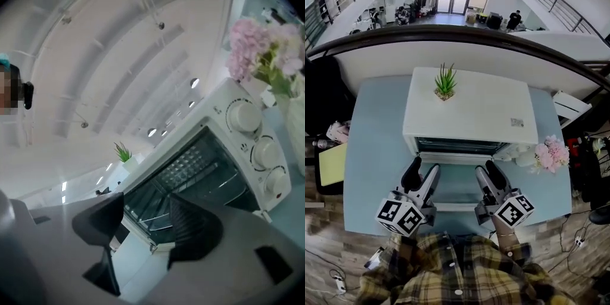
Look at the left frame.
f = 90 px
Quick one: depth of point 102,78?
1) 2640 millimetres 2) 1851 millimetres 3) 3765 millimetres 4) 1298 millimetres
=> 2
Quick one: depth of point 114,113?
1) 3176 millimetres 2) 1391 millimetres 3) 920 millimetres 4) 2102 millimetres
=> 1
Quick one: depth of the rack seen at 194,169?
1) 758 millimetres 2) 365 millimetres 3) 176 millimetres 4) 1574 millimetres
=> 2
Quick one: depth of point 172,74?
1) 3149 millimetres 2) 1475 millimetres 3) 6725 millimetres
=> 1
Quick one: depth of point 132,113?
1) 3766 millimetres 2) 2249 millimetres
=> 1
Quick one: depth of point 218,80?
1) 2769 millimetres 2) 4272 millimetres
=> 1
